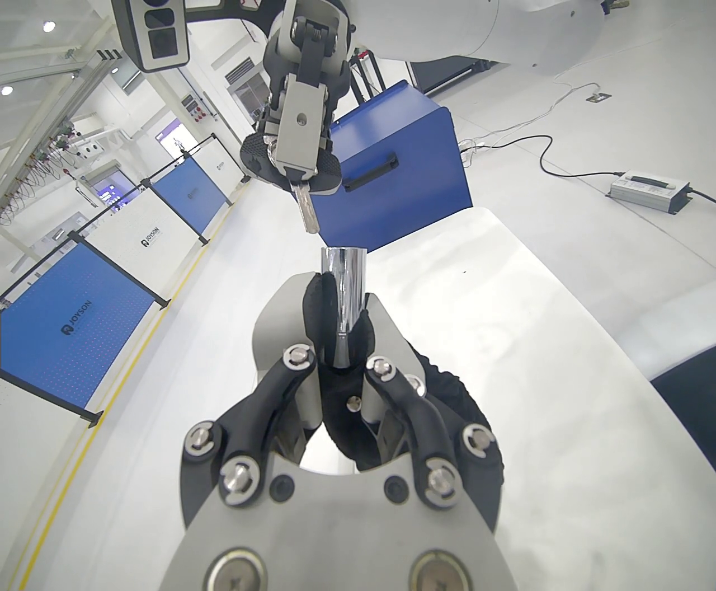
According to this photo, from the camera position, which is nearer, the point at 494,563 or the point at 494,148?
the point at 494,563

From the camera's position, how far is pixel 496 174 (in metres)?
1.735

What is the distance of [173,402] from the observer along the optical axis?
180.9 cm

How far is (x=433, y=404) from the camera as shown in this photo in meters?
0.078

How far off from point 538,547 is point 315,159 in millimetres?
381

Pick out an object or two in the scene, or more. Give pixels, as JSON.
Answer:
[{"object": "key", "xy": [305, 210]}]

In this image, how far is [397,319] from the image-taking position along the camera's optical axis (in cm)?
51.6

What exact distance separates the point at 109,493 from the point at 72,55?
19.892 ft

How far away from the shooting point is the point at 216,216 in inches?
191.57

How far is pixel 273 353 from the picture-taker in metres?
0.088

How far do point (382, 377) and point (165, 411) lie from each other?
223.1 centimetres

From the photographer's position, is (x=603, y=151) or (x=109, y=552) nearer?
(x=109, y=552)

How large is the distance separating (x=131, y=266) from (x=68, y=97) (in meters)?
3.561

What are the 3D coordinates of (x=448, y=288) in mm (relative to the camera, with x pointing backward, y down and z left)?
(-503, -23, -200)

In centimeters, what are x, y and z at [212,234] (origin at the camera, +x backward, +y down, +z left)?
(-455.4, -114.1, 223.2)

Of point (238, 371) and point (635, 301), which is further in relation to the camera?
point (238, 371)

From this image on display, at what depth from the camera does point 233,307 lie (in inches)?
90.57

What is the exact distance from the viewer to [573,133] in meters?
1.604
